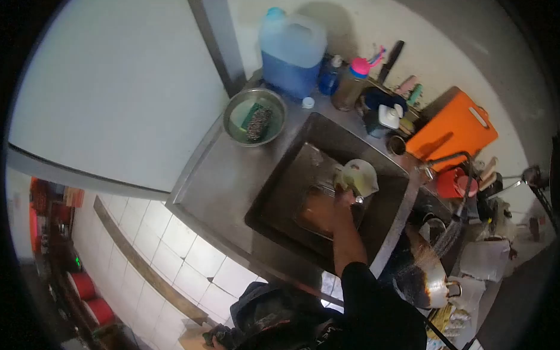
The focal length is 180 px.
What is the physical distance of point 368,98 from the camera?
539 mm

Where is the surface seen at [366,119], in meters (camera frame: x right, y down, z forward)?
(0.311, -0.204, 0.591)

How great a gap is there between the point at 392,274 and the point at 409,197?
291mm

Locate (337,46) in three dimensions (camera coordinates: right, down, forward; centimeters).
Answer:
(20.8, -47.6, 53.0)

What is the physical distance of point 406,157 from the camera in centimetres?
57.9

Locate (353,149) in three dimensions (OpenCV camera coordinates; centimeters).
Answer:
(29.4, -10.2, 69.2)

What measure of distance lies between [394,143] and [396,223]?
0.959ft

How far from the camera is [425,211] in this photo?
65.9 centimetres

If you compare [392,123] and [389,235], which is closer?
[392,123]

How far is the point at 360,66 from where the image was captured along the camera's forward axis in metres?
0.40

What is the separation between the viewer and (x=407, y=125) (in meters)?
0.53

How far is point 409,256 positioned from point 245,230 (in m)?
0.58

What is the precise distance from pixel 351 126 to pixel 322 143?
180 mm

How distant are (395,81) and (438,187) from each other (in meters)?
0.44

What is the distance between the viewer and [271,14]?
34.8 centimetres

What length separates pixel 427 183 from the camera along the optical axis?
54.6 centimetres

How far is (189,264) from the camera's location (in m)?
1.28

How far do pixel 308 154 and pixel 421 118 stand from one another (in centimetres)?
56.0

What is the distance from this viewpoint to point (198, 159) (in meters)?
0.57
